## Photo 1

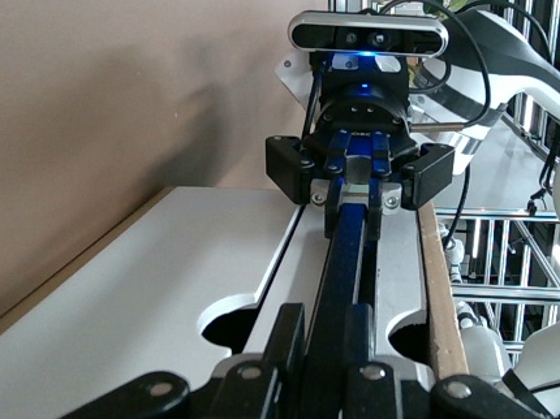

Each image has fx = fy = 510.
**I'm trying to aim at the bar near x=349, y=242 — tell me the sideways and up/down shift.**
It needs 0.8cm right and 1.4cm up.

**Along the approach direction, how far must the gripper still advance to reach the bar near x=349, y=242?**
Approximately 5.5cm.

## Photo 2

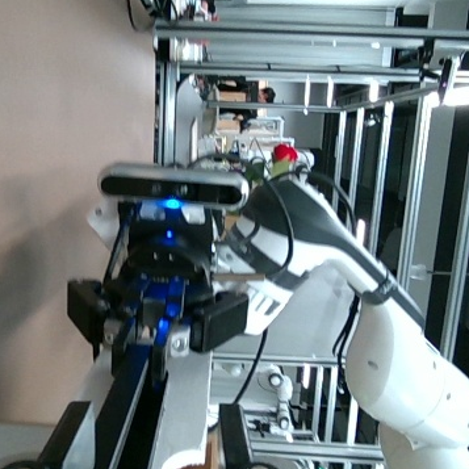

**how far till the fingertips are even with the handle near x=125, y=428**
3.8cm from the fingertips.

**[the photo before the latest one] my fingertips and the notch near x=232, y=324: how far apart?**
approx 8.8cm

